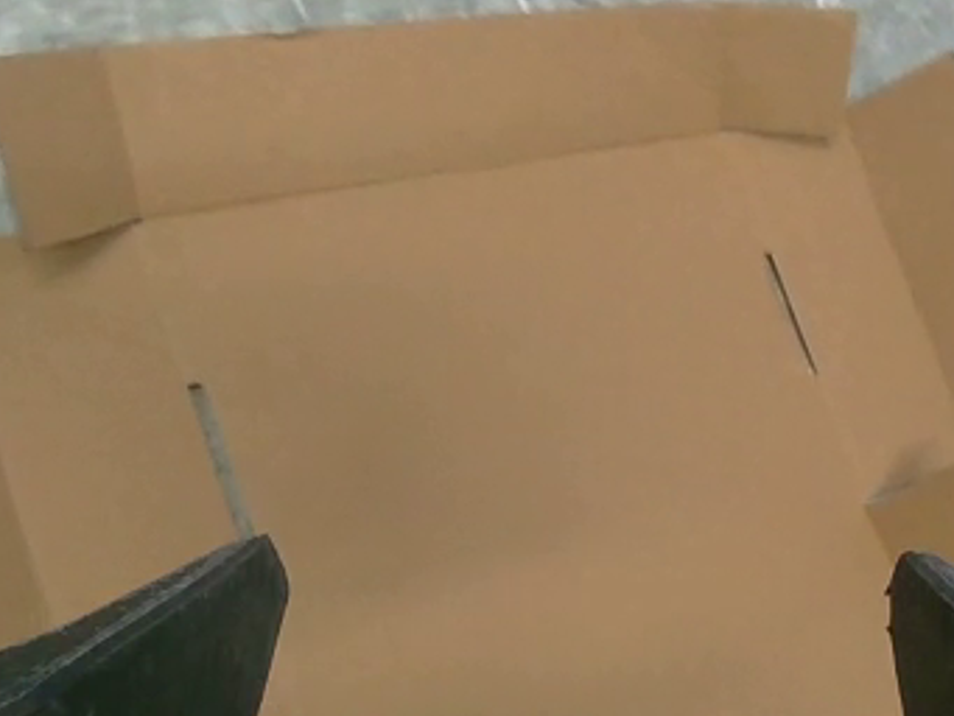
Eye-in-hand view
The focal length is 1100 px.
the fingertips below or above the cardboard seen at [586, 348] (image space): below
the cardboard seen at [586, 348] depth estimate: 0.448 m
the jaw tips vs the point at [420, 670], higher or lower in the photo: higher
